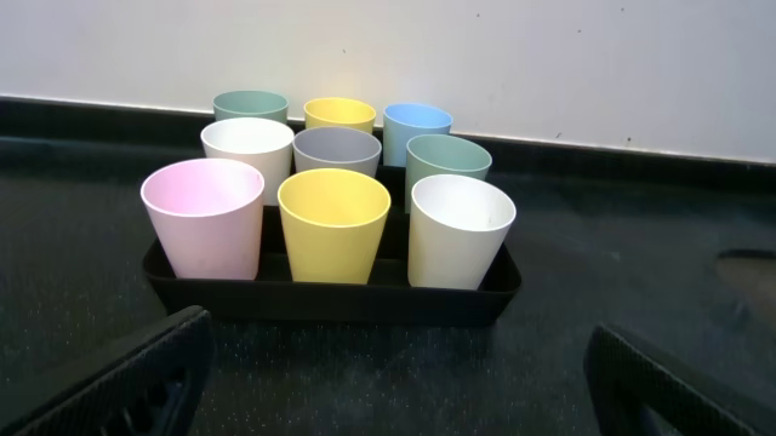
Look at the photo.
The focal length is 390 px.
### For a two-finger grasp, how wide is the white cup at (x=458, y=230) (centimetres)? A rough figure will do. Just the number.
6

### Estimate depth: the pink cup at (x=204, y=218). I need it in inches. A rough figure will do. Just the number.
9

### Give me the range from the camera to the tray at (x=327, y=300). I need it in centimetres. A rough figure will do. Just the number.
27

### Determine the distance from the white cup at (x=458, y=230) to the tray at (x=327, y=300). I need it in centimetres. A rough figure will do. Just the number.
10

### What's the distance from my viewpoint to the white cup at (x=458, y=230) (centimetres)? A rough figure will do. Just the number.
24

